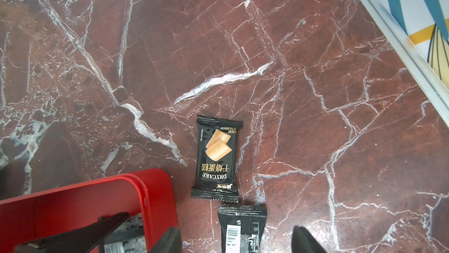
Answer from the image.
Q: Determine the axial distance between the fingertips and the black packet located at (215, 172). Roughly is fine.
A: 104 millimetres
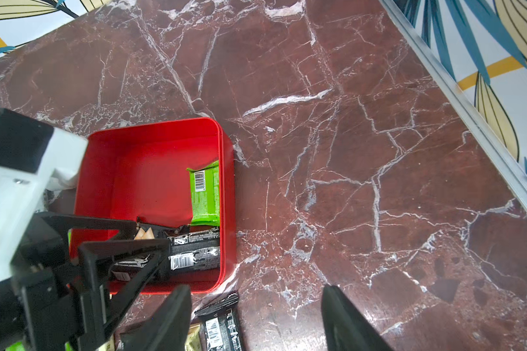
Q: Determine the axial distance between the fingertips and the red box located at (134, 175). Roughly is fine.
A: 225 millimetres
